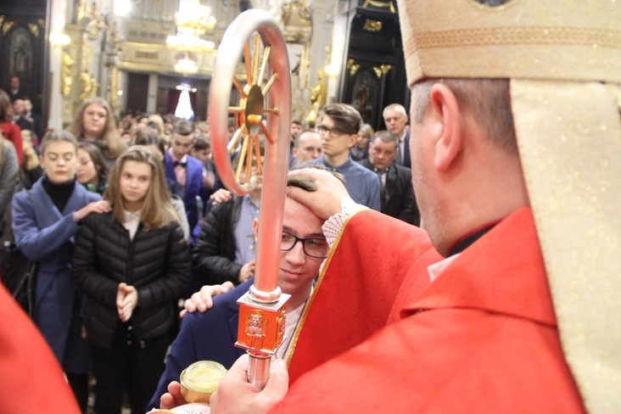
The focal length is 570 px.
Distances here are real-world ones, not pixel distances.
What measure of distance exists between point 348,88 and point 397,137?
5903 millimetres

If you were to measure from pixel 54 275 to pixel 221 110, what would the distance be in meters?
2.98

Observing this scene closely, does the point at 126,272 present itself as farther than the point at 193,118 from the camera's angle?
No

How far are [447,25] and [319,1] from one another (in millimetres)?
13928

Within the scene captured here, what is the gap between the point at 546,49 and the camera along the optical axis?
852 millimetres

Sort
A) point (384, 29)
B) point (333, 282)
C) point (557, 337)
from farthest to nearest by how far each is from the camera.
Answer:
point (384, 29) > point (333, 282) > point (557, 337)

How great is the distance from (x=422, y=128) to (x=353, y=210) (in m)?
0.77

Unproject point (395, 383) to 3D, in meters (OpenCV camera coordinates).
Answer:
(0.12, 0.24, 0.79)

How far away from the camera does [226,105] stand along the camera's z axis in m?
0.83

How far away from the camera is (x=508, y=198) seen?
34.9 inches

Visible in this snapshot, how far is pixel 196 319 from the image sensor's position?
2084 millimetres

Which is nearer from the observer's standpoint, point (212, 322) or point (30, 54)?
point (212, 322)

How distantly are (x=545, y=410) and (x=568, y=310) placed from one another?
13 centimetres

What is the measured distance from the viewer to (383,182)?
5.19 metres

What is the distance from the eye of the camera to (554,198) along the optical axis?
0.80 m

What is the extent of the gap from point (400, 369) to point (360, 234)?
2.87 feet

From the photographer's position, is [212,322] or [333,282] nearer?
[333,282]

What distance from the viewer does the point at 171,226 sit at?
3.35 m

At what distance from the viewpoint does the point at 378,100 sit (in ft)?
39.7

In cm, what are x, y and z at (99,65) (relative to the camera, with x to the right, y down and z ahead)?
(-723, -484, 1966)

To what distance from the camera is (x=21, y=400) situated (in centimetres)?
90

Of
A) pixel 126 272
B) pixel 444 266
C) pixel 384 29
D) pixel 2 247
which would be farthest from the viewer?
pixel 384 29

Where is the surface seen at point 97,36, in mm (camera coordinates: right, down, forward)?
(-6687, -5331, 17971)
